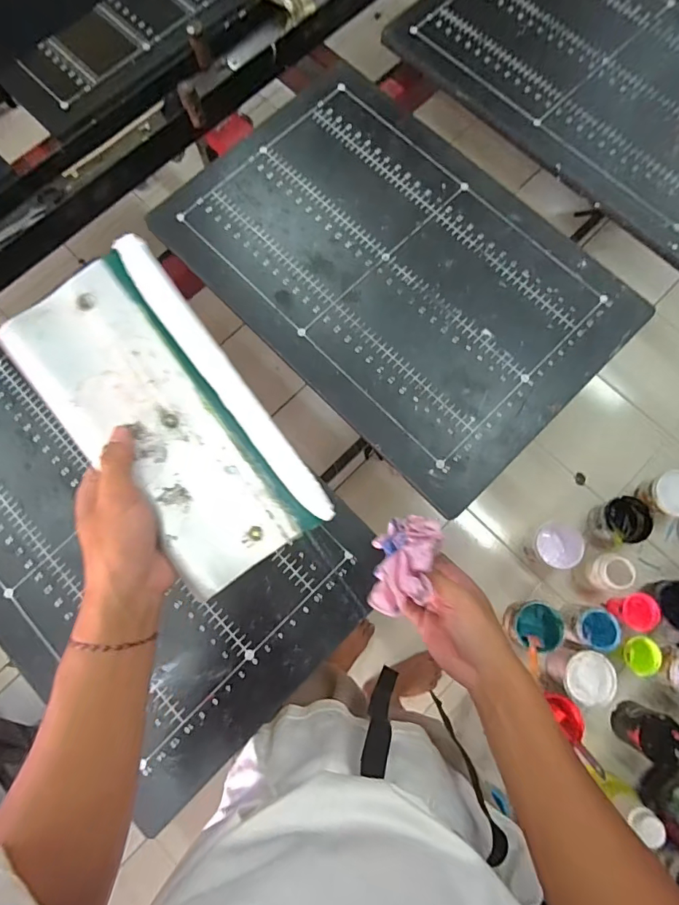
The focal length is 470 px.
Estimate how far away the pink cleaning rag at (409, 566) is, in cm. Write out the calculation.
Endpoints: (399, 518), (399, 616)
True size ≈ 9.5 cm
Size in the image = 616 - 518 = 98 px
Distance = focal length · true size / size in the image = 470 · 9.5 / 98 = 45.6 cm
